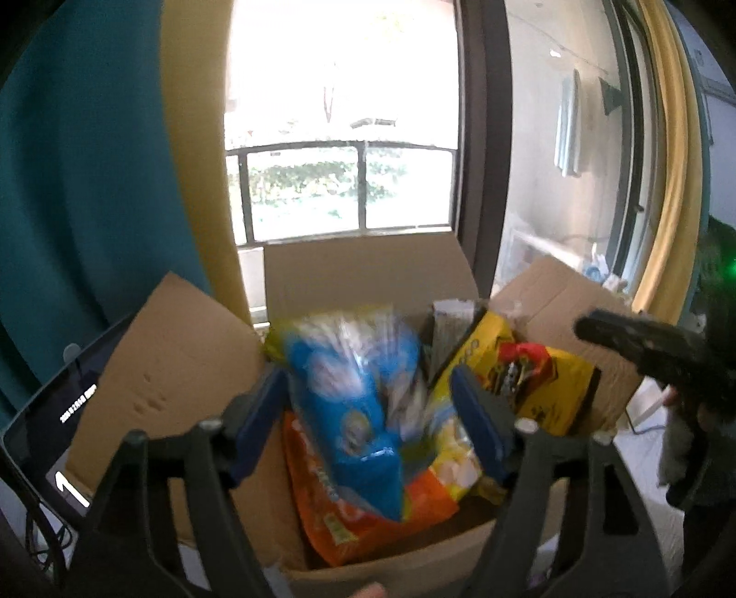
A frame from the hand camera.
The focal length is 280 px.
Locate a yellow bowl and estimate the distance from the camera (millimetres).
Yellow bowl not found.
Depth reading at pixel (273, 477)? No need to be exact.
165 millimeters.
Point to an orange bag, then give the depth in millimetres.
(350, 520), 162 millimeters
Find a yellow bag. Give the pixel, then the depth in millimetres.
(543, 382), 219 millimeters
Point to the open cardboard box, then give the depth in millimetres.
(368, 272), 332 millimeters
